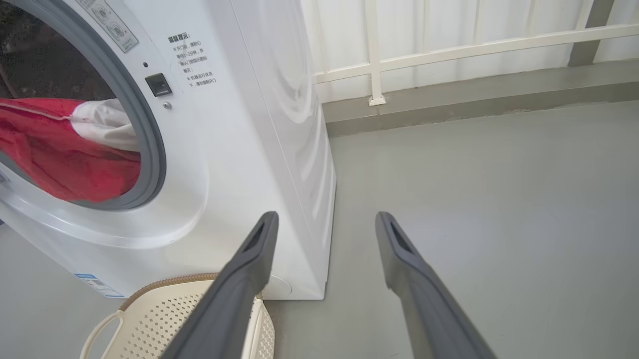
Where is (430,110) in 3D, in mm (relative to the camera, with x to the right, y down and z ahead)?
(465, -371, 1017)

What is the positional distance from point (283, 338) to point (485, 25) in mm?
1275

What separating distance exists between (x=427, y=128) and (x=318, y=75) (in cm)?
53.9

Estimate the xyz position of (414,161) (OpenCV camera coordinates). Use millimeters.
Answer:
(340, -135, 866)

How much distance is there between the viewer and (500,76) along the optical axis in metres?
1.10

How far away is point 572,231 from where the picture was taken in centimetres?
53.2

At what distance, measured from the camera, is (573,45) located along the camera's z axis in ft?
3.38

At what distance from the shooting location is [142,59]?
0.820ft

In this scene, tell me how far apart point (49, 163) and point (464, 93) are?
50.81 inches

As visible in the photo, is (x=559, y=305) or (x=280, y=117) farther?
(x=559, y=305)

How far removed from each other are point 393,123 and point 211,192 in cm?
92.8

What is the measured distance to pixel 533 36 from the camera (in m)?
0.90

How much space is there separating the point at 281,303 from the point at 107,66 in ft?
1.66

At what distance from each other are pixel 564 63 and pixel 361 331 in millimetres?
1480

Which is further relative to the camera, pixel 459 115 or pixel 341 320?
pixel 459 115

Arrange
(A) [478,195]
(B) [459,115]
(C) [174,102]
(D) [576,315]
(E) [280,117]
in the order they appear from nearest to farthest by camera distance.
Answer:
(C) [174,102] → (E) [280,117] → (D) [576,315] → (A) [478,195] → (B) [459,115]

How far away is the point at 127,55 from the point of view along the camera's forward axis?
0.818 ft

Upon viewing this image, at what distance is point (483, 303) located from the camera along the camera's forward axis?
466mm

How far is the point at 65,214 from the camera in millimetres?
438

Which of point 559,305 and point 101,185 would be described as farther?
point 559,305

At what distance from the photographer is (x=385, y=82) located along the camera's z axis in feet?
3.94

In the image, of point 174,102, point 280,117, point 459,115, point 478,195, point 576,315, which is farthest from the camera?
point 459,115

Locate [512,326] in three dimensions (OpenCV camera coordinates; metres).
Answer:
(0.347, 0.227, 0.426)
